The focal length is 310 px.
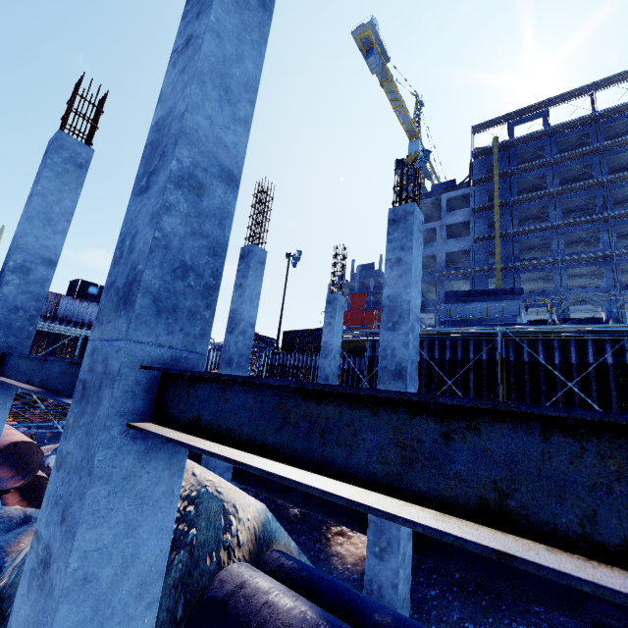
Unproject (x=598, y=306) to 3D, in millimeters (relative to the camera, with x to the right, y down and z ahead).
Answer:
(11733, -304, 12969)

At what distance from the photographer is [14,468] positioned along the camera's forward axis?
959cm

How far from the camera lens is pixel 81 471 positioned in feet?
6.13

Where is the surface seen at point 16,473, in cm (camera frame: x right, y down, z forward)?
(-880, 471, 927)

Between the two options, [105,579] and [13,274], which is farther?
[13,274]

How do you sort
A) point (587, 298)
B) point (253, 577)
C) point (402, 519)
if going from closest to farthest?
point (402, 519) → point (253, 577) → point (587, 298)

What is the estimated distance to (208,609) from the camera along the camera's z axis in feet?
9.36

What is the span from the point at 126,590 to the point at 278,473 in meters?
1.61

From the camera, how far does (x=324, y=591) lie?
11.6 ft

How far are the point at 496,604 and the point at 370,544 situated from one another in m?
3.31

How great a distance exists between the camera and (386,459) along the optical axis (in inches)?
44.4

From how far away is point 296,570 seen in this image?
12.6ft

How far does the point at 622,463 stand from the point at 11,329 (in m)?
7.29

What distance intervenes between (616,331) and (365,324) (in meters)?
58.9

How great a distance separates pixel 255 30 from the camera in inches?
120

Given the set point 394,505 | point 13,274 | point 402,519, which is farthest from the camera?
point 13,274

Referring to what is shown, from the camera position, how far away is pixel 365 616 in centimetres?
322

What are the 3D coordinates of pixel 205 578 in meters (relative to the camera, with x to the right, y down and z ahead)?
(-1.30, 3.17, 3.77)

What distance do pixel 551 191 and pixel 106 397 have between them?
4423cm

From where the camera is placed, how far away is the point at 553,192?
112 ft

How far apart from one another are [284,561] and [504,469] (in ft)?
13.8

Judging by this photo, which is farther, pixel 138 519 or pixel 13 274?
pixel 13 274

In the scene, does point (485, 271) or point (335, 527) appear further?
point (485, 271)
